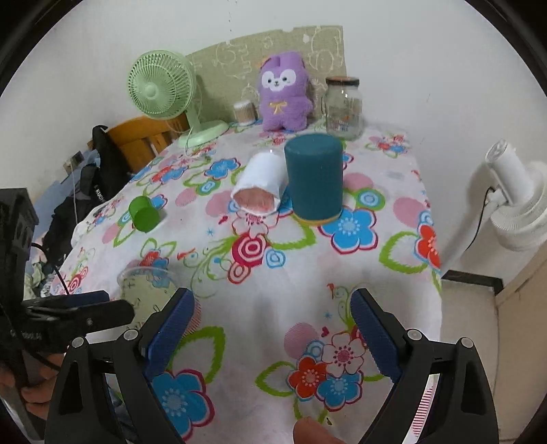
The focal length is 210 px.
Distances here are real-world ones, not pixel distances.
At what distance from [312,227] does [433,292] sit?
172 mm

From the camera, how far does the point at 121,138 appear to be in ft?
2.574

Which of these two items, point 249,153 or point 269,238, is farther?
point 249,153

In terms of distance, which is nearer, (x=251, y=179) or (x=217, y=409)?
(x=217, y=409)

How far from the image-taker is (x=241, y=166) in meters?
0.403

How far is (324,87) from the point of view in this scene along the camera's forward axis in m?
0.452

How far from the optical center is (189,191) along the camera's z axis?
1.243ft

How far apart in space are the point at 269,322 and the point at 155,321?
138 mm

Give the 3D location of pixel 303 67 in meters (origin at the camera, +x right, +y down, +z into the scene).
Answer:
(0.076, -0.413, 0.398)

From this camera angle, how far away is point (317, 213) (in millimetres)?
249

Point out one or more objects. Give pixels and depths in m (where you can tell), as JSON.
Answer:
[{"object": "white cup", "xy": [261, 186], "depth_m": 0.251}, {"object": "teal cup", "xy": [314, 179], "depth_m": 0.213}, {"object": "white fan", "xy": [512, 205]}, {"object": "green cup", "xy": [143, 213], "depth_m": 0.302}]

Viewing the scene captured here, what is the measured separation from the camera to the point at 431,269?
19.3 centimetres

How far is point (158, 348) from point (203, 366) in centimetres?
13.9

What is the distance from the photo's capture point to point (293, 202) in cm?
26.1

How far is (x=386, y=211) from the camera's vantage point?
26.1 centimetres

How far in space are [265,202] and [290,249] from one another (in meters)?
0.077

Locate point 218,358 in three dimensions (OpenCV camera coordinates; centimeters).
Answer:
(-5.3, 12.4, 17.7)

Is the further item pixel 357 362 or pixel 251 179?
pixel 251 179
